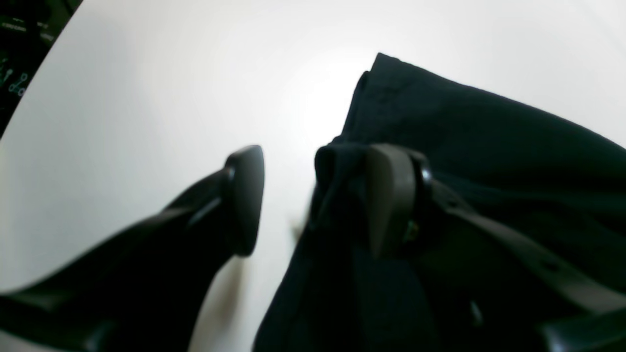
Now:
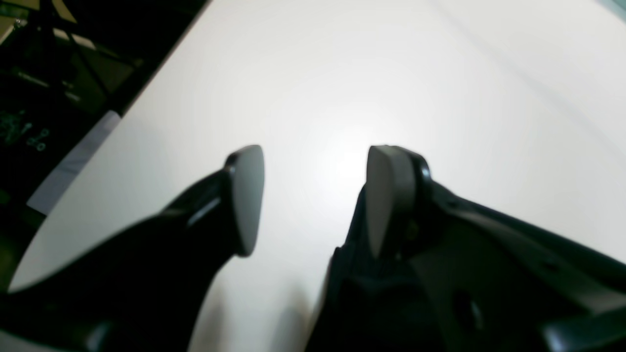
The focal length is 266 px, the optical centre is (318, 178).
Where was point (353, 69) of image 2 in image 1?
out of view
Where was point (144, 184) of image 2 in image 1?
[109, 87]
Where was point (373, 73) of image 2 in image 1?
out of view
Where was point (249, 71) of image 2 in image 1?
out of view
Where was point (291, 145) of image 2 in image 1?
[276, 41]
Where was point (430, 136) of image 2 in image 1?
[436, 28]
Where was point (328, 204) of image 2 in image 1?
[319, 103]
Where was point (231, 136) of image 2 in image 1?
[205, 32]
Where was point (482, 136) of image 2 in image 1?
[496, 27]
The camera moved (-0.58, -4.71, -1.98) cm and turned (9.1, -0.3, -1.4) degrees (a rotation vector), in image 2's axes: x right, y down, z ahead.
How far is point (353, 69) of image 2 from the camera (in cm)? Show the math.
Match in image 1: out of view, so can't triangulate
Depth ≈ 29.8 cm
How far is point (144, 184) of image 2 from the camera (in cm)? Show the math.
Match in image 1: (109, 87)
Lens distortion: small
With the camera's turn undone = (109, 87) rotated by (-9.1, 0.3, 1.4) degrees = (121, 128)
Shift in y = 128 − 184 = -56 px
Pixels from centre = 128 − 178 = -50 px
Depth = (focal length × move down − pixels from centre × move ahead) ÷ shift = (266 × (-4.71) − (-50) × (-1.98)) ÷ (-56) = (-1252.86 − 99) ÷ (-56) = -1351.86 ÷ (-56) = 24.1 cm
